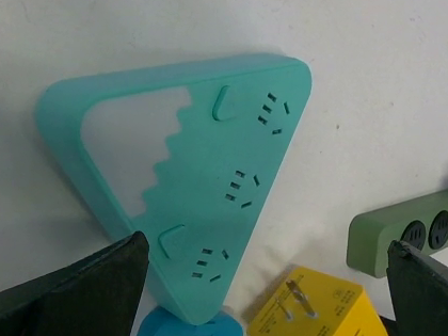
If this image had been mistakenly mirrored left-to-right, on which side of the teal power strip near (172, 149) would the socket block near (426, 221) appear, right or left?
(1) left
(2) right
(1)
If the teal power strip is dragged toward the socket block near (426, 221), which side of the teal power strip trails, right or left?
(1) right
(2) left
(2)
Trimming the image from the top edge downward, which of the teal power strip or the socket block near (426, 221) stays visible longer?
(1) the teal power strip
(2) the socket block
(2)
